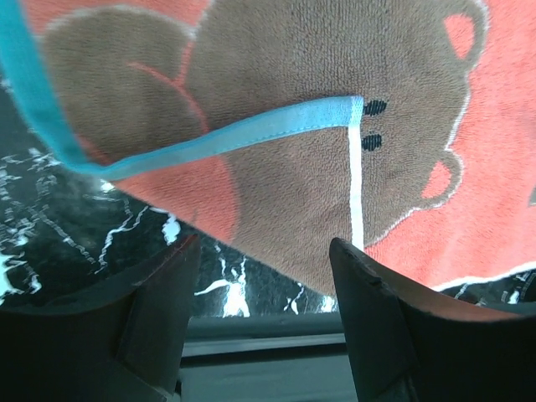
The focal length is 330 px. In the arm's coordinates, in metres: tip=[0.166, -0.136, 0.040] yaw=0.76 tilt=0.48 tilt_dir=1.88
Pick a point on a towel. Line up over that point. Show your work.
Towel: at (425, 182)
Spot straight below the gripper: (251, 213)
Offset right in the image: about 0.106 m
Offset up in the image: about 0.011 m
Image right, in the arm's axes = (cos(yaw), sin(yaw)) = (cos(0.76), sin(0.76)) = (0.725, 0.689)
Image up, in the arm's axes = (-sin(yaw), cos(yaw)) = (-0.689, 0.725)
Move = offset right * image right + offset up * image up = 0.106 * (0.725, 0.689) + 0.011 * (-0.689, 0.725) = (0.069, 0.081) m
Goal = tip + move = (0.166, -0.136) + (0.069, 0.081) = (0.235, -0.055) m
Length of the move = sqrt(0.069^2 + 0.081^2) = 0.106 m
Lined up before moving (within 0.02 m)? 0.106 >= 0.02, so no
